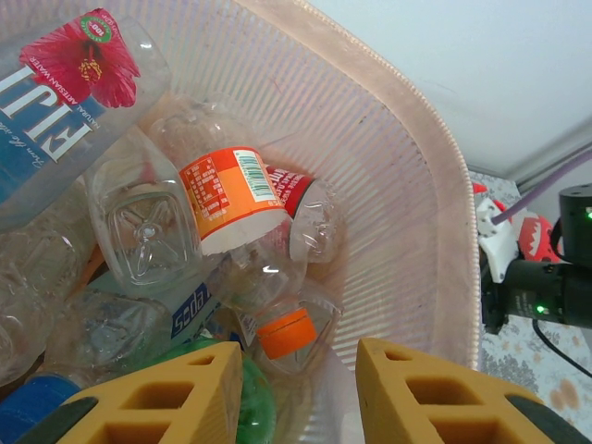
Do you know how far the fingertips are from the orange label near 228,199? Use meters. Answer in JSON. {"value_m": 0.118}
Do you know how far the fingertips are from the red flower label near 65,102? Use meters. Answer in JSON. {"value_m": 0.137}
